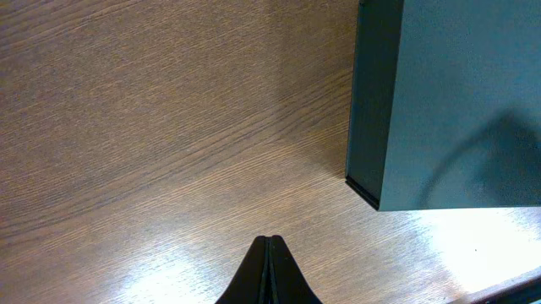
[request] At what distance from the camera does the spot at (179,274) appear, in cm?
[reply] Roughly 31.8 cm.
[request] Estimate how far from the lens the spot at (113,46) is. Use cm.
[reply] Roughly 25.7 cm.
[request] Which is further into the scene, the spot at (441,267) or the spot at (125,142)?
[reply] The spot at (441,267).
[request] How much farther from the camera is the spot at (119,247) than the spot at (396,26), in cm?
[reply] Roughly 10.4 cm.
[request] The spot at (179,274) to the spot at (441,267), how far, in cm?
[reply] Roughly 32.5 cm.
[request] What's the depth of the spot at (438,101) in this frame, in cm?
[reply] Roughly 20.8 cm.
